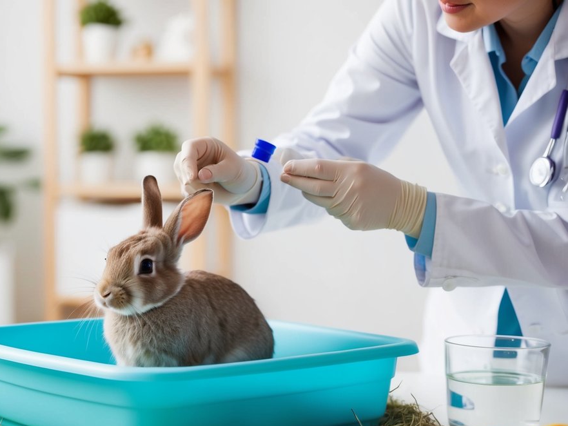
lens-to-glass of water @ (495, 382) distance:
1131 millimeters
closest between the blue plastic litter tray @ (176, 401) and the latex glove @ (358, 193):
The blue plastic litter tray
estimated 3D distance, the glass of water @ (495, 382) to the latex glove @ (358, 193):
259 millimeters
